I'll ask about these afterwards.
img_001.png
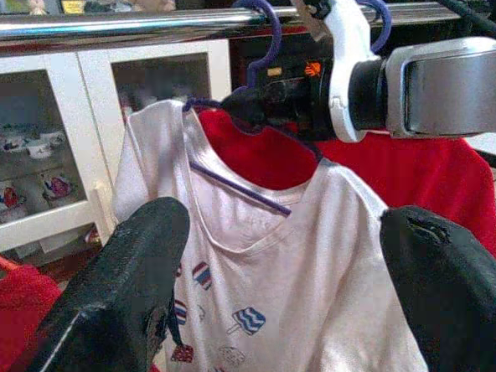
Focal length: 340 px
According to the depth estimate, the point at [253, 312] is 38.1 centimeters from the camera.
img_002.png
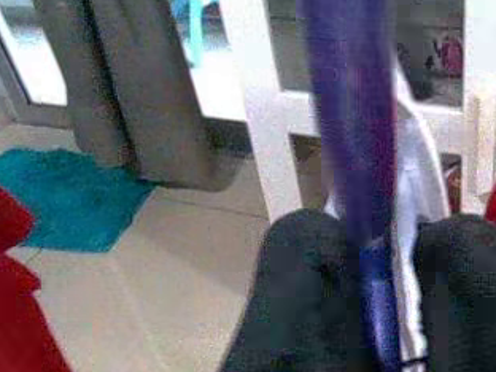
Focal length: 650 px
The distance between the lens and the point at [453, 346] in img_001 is 6.8 centimeters.
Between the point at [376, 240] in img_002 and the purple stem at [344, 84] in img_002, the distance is 2.2 centimeters.
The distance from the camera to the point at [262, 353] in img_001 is 39.2 centimeters.
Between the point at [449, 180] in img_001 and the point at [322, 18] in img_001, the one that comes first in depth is the point at [322, 18] in img_001.
